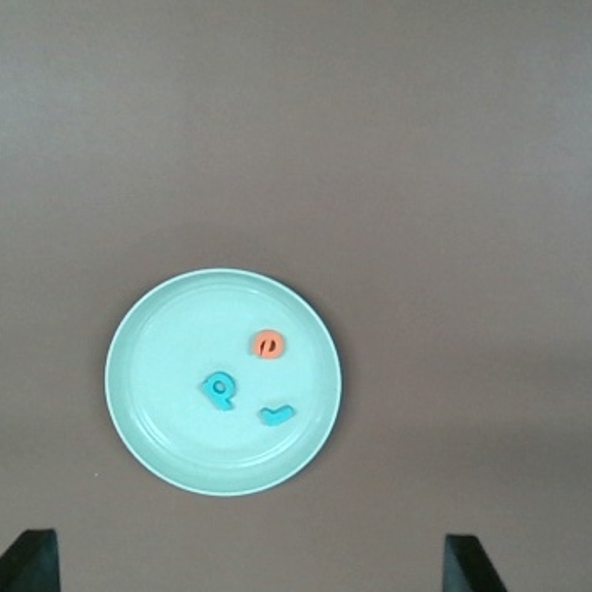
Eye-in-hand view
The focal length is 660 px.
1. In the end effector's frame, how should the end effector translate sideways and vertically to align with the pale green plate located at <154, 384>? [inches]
Go 4.4 in to the left and 2.1 in down.
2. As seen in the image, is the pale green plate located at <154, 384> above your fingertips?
Yes.
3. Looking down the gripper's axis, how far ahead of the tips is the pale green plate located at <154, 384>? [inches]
Looks like 16.0 in.
